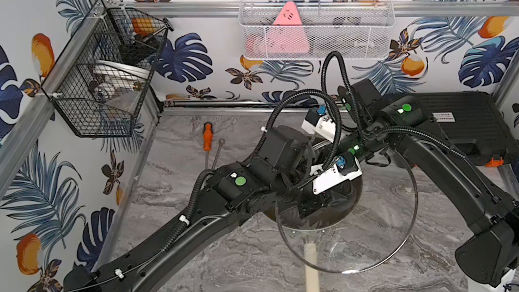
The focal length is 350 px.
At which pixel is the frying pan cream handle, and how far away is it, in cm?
(310, 251), 83.3 cm
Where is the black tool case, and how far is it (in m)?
(473, 116), 1.134 m
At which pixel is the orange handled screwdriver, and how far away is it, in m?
(208, 135), 1.150 m
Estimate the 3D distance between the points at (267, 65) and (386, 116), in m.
0.652
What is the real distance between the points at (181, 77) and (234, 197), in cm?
82.7
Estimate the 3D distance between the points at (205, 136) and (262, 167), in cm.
65.4
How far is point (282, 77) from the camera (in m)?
1.173
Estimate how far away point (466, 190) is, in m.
0.509
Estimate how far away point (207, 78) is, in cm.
119.3
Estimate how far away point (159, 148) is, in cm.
114.7
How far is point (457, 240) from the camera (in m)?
0.943
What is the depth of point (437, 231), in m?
0.958
